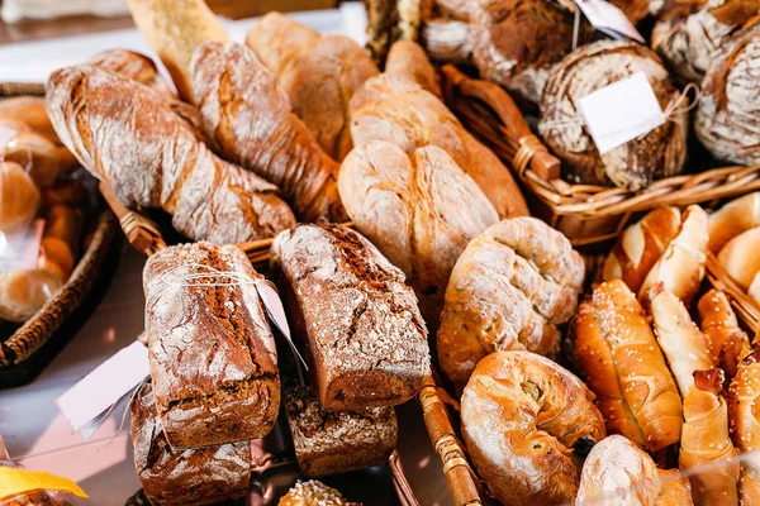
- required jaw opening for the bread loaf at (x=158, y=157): 107 mm
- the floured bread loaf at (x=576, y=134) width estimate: 175 mm
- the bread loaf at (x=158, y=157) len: 291 mm
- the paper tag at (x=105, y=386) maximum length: 95 mm
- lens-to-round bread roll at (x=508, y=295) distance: 874 mm
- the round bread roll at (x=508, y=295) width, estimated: 130 mm
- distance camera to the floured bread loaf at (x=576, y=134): 1016 mm
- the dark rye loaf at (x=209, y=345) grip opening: 105 mm
